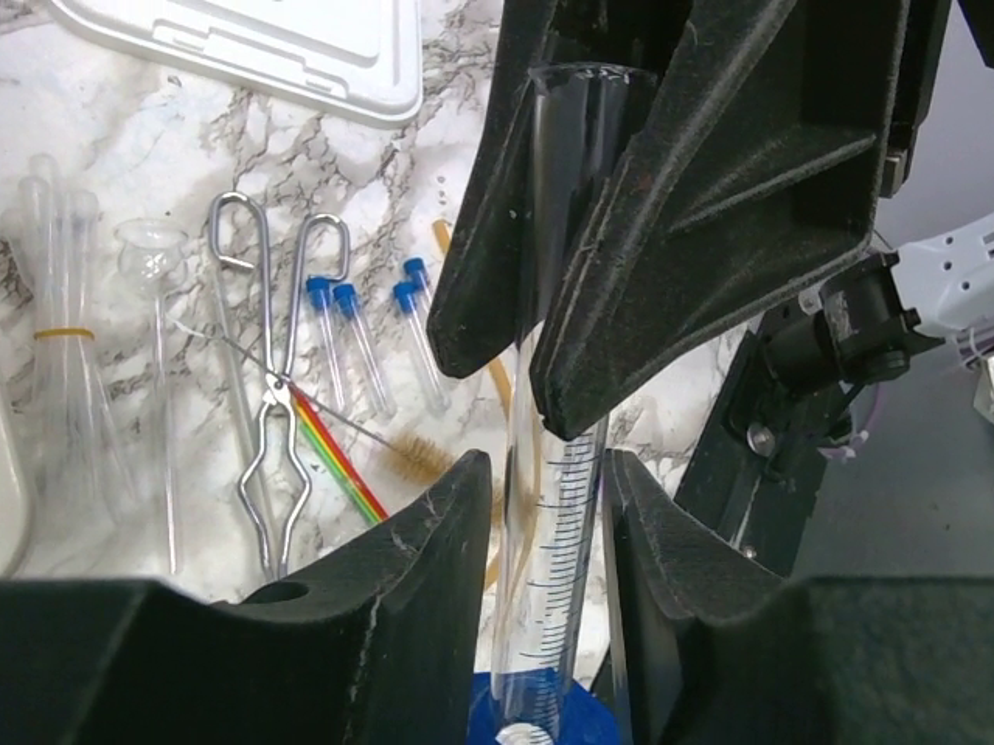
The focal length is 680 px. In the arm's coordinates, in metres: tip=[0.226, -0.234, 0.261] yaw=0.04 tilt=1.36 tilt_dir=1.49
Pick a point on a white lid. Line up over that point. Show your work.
White lid: pixel (326, 53)
Where the gripper would land: (312, 603)
Error right in the image ≈ -0.055 m, ignoring height (the point only appears right of the landing spot because of the viewpoint)
Error up in the image ≈ 0.341 m
Image right, in the arm's axes = (cos(yaw), sin(yaw)) = (cos(0.04), sin(0.04)) = (0.999, 0.040)
Image up, in the arm's axes = (-sin(yaw), cos(yaw)) = (-0.040, 0.999)
Move = error right × image right + error up × image up = -0.055 × (0.999, 0.040) + 0.341 × (-0.040, 0.999) = (-0.069, 0.338) m
New position = tip + move = (0.226, -0.234) + (-0.069, 0.338) = (0.157, 0.104) m
Length of the move = √((-0.069)² + 0.338²) = 0.345 m
Lined up before the move (within 0.02 m)? 0.345 ≥ 0.02, so no
